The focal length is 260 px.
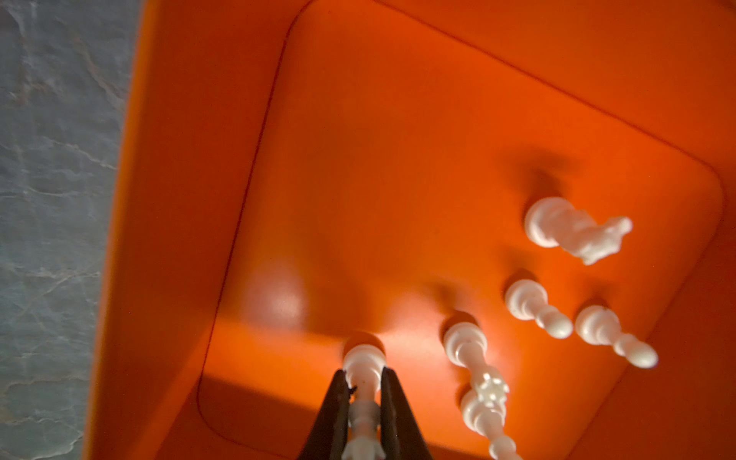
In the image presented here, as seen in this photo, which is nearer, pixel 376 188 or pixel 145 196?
pixel 145 196

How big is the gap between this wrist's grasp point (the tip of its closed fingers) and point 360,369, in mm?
8

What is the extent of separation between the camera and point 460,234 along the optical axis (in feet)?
0.338

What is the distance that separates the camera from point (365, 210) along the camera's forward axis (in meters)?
0.100

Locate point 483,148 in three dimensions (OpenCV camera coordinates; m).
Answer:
(0.044, -0.030, 0.096)

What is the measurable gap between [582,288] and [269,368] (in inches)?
5.50

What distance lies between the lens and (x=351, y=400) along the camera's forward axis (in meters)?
0.094

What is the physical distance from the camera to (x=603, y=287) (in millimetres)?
109

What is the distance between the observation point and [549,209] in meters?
0.094

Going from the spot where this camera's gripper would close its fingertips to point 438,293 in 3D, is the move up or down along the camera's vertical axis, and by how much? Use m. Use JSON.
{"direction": "up", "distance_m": 0.028}

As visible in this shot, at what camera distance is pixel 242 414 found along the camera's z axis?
0.121 meters

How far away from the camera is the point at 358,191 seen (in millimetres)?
99

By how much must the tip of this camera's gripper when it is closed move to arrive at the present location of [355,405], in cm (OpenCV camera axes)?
(-0.2, 0.2, -0.9)

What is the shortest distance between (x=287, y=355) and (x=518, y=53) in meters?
0.138

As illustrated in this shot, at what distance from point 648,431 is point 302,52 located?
0.635 ft

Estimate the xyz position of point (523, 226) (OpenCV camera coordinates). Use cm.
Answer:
(6.3, -0.3, 10.3)

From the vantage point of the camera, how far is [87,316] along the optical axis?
0.112 metres

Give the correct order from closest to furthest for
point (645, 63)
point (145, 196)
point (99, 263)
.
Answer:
point (145, 196) < point (645, 63) < point (99, 263)

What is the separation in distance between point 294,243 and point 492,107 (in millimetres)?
88

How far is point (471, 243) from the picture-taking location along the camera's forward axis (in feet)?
0.341

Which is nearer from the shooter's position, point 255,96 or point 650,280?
point 255,96

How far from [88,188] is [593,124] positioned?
0.193 metres

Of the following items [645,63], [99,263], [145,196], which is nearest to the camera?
[145,196]

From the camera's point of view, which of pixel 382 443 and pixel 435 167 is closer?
pixel 382 443

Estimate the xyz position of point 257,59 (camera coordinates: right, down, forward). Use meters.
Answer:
(-0.030, -0.046, 0.072)

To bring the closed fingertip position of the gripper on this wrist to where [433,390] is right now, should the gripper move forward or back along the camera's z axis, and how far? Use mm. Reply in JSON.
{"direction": "forward", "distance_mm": 25}

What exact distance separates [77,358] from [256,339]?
84 mm
